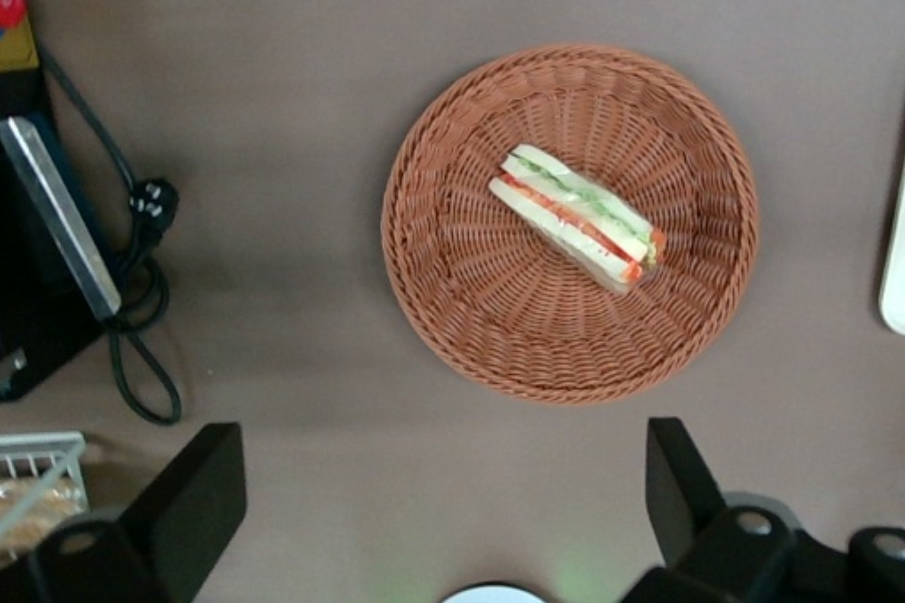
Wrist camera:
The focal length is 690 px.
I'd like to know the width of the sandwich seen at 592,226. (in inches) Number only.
2.1
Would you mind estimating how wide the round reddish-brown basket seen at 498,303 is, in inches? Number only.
11.5
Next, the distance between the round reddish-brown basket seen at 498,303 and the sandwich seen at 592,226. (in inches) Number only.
6.1
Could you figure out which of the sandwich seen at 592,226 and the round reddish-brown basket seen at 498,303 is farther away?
round reddish-brown basket
